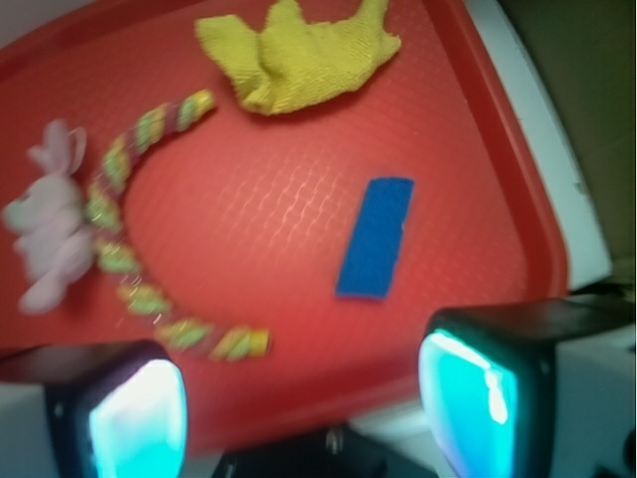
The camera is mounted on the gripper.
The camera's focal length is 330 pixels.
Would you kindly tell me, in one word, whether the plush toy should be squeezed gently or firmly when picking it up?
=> Gently
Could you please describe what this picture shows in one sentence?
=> A red tray holds a crumpled yellow cloth, a flat blue strip, a curved twisted rope-like item in yellow, green and dark pink, and a pale pink plush toy, with two gripper fingers glowing cyan at the bottom of the view.
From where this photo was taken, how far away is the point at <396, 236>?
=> 18.1cm.
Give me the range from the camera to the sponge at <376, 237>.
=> 18.0cm.
